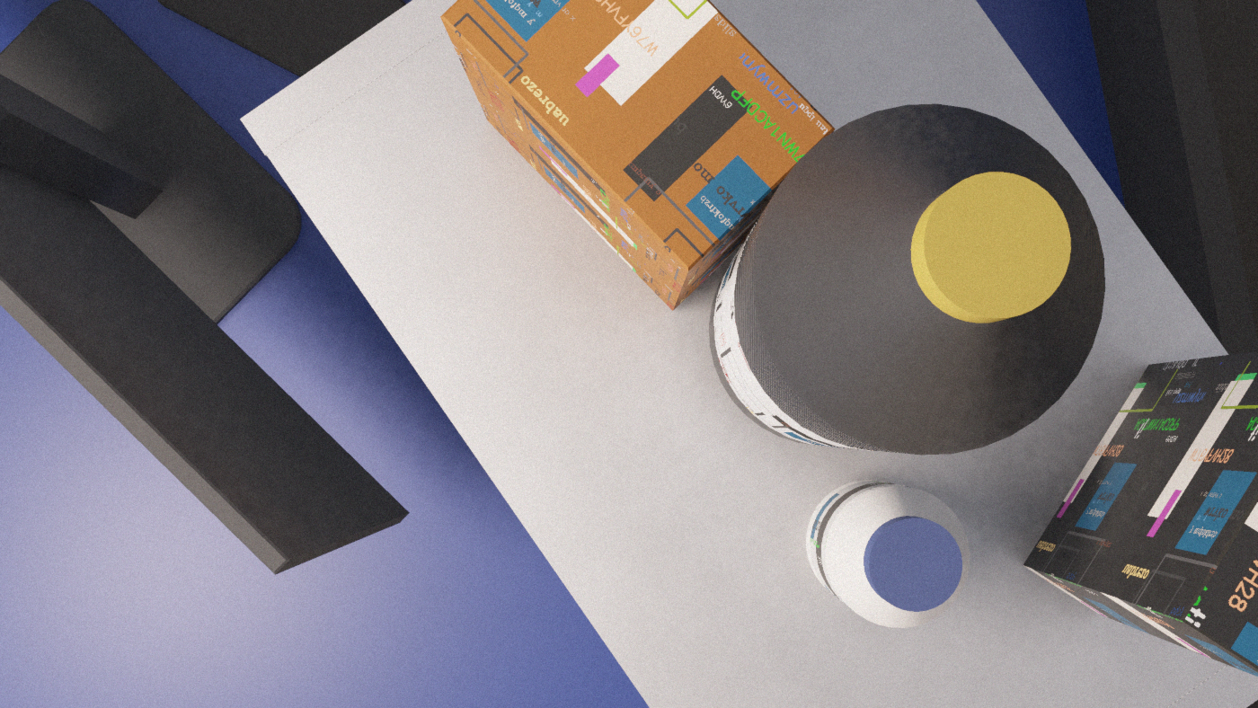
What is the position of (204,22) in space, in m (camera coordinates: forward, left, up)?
(1.091, 0.271, 0.211)

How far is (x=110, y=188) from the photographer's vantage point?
1.003 m

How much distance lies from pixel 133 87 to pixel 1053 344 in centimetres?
81.9

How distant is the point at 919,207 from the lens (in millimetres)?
374

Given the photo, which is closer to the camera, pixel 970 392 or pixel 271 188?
pixel 970 392

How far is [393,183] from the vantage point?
661 millimetres

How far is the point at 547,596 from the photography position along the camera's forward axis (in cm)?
108.3

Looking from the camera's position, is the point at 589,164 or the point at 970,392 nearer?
the point at 970,392

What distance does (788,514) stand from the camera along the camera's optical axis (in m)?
0.656

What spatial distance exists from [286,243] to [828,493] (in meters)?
0.532

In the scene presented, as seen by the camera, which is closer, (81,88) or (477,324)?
(477,324)

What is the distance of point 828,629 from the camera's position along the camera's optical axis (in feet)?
2.146

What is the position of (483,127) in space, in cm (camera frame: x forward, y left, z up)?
(66.2, 5.6, 8.8)

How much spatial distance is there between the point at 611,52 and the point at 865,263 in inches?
5.52

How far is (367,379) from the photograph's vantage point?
1.089 metres

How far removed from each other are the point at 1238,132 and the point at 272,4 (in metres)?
1.137

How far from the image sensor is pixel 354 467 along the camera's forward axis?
0.968 metres
